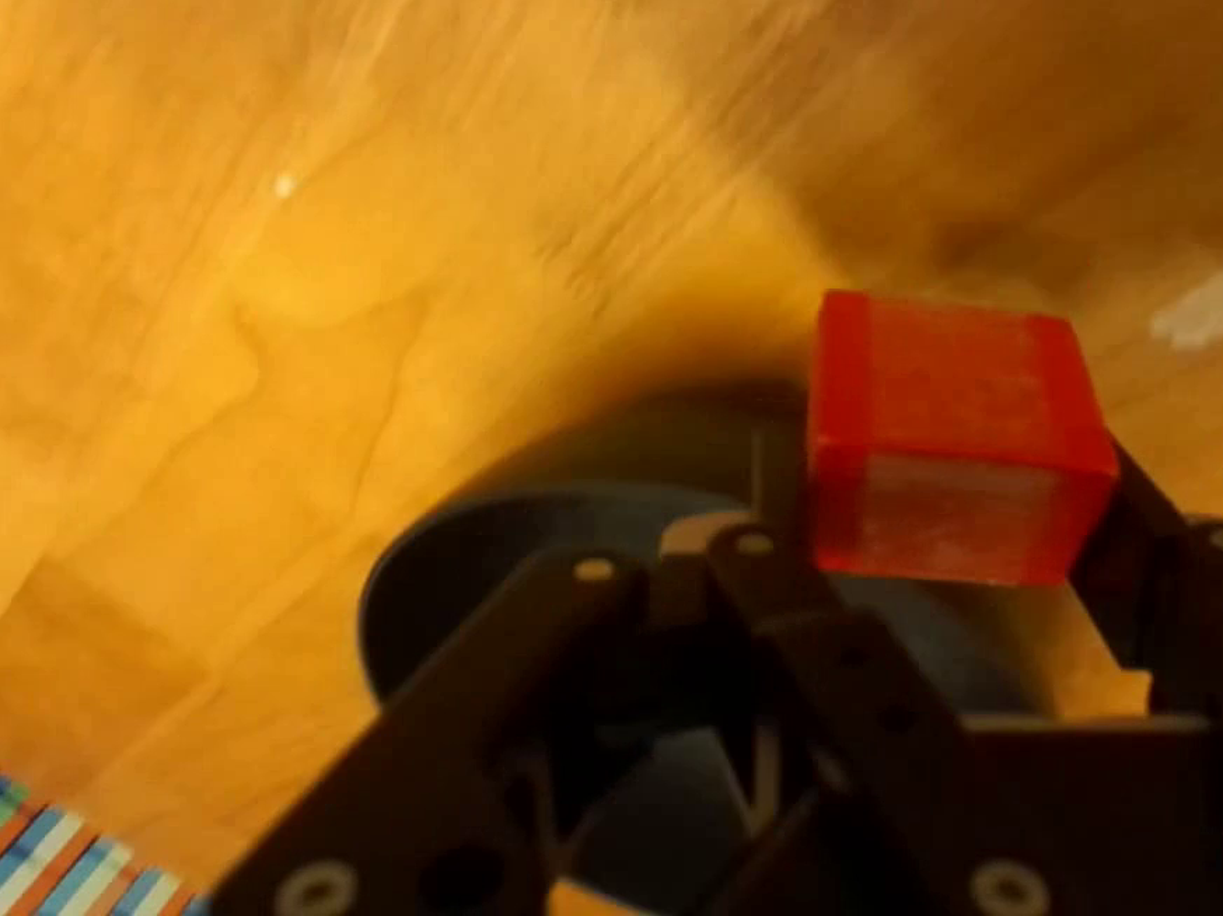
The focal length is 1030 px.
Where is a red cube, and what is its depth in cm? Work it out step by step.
Pixel: (960, 391)
Edge pixels: (808, 429), (1117, 455)
Size in the image = √((1117 − 808)² + (455 − 429)²) = 310 px
True size ≈ 4.4 cm
Distance from the camera = focal length × true size / size in the image = 1030 × 4.4 / 310 = 14.6 cm
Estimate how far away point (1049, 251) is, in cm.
21.3
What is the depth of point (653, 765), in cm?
31.8
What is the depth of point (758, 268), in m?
0.233
